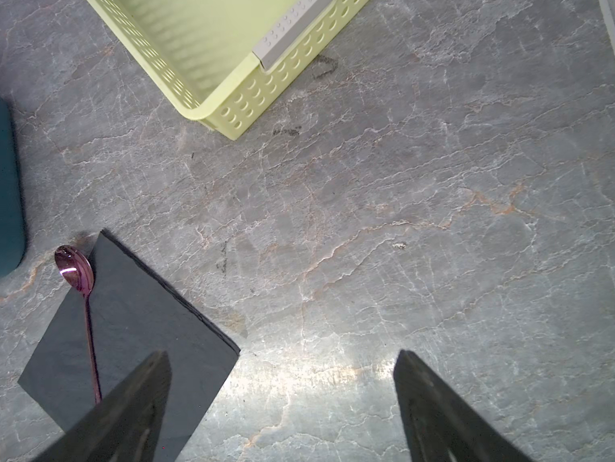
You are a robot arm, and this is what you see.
Does a leftward translation of the gripper move it toward the purple spoon near (72, 263)? Format: JSON
=> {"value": true}
In image coordinates, is the yellow-green perforated basket near (190, 26) located right or left of the purple spoon near (72, 263)? Format: JSON
=> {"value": "right"}
Are the fingers to the left of the black paper napkin near (144, 320)? Format: JSON
=> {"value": false}
To get to the yellow-green perforated basket near (190, 26), does the black paper napkin near (144, 320) need to travel up or down in the frame? Format: JSON
=> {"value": "up"}
Determine whether a 80 mm forward translation of the gripper leaves the fingertips short of the point level with the black paper napkin near (144, 320). Format: JSON
=> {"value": true}
